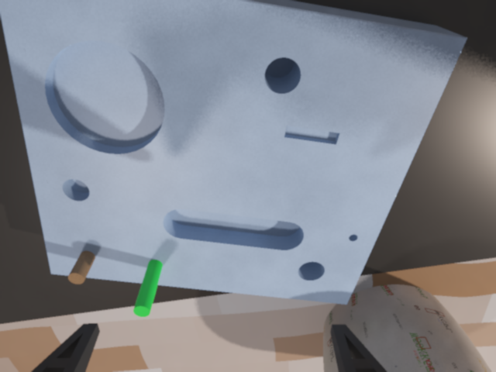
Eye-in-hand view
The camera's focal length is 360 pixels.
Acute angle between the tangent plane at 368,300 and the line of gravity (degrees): 11 deg
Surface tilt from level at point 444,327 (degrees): 85 deg
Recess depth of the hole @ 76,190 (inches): 0.3 inches
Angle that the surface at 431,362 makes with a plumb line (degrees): 2 deg
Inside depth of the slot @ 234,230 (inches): 0.5 inches
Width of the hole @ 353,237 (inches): 0.2 inches
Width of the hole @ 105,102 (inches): 2.0 inches
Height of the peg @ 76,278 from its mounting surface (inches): 0.7 inches
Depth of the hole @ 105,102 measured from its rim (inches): 0.3 inches
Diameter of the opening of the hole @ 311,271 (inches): 0.6 inches
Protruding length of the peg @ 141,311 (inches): 1.3 inches
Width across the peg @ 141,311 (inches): 0.3 inches
